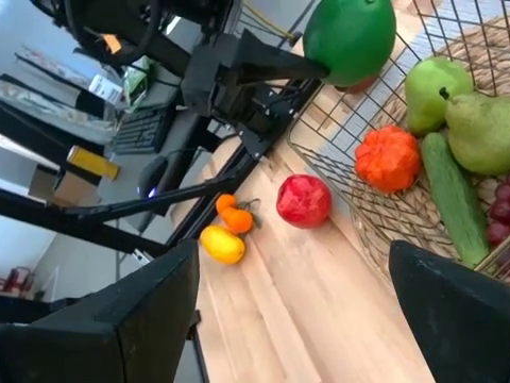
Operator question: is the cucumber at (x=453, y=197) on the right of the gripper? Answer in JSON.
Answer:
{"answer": true}
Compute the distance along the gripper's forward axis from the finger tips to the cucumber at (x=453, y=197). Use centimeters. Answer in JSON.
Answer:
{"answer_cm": 22.3}
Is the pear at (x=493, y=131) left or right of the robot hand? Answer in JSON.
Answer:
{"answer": "right"}
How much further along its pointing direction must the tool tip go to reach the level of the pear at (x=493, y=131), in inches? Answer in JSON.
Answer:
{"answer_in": 8.4}
